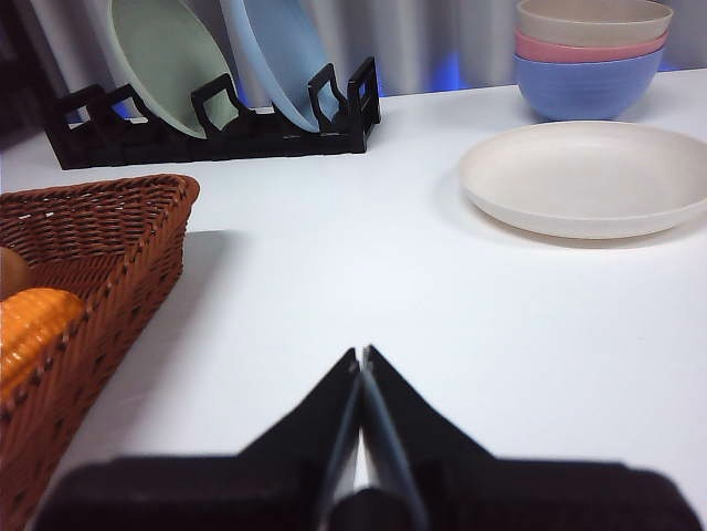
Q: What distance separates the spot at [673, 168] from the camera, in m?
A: ~0.40m
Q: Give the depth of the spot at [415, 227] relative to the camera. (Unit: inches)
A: ~16in
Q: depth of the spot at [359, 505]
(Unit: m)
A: ~0.11m
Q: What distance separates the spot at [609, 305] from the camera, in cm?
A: ~29cm
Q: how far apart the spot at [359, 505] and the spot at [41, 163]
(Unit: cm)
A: ~75cm
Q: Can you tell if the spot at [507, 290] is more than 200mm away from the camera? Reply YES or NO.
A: YES
